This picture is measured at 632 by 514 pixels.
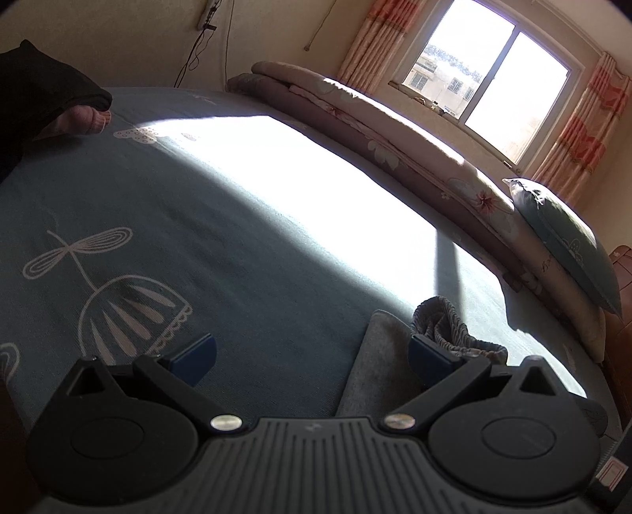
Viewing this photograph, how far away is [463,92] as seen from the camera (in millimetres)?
2015

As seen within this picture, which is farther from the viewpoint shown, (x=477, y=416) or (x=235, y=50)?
(x=235, y=50)

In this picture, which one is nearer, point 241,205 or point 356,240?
point 241,205

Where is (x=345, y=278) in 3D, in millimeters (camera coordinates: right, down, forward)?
(41, 14, 363)

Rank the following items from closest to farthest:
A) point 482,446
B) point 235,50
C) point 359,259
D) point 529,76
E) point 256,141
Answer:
point 482,446
point 359,259
point 256,141
point 235,50
point 529,76

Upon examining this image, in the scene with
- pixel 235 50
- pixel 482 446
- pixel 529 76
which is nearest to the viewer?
pixel 482 446

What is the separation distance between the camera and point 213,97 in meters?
0.775

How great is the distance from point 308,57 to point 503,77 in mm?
1742

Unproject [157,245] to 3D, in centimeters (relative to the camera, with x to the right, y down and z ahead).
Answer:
(-15.3, -2.2, 26.1)

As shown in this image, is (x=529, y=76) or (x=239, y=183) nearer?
(x=239, y=183)

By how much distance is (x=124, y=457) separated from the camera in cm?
4.2

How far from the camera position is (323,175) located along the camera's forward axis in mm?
607

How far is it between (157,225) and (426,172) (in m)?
0.898

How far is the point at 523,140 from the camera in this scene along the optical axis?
6.423 ft

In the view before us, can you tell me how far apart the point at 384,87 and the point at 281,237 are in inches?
96.51

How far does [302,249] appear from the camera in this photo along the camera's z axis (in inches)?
14.48

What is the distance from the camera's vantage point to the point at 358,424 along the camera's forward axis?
0.060 metres

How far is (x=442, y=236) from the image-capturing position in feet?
2.347

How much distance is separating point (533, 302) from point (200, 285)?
1036mm

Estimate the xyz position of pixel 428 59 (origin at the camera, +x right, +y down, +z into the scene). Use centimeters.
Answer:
(103.7, -185.6, 200.2)

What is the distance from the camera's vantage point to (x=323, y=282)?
0.337 m

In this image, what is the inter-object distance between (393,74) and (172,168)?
2.481 meters

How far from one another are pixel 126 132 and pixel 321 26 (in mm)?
2303
